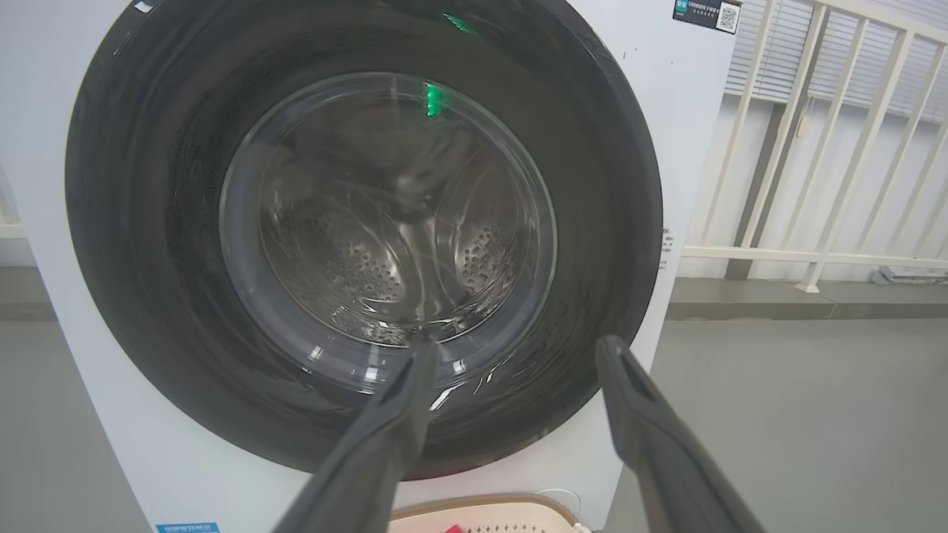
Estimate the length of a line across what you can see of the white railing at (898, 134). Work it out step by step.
Actual size ≈ 77.6 cm
Opposite edges: (861, 265), (929, 26)
Apparent size = √((929 - 861)² + (265 - 26)²) = 248 px
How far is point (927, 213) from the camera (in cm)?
143.2
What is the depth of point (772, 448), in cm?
94.5
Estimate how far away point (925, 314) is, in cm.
154.3
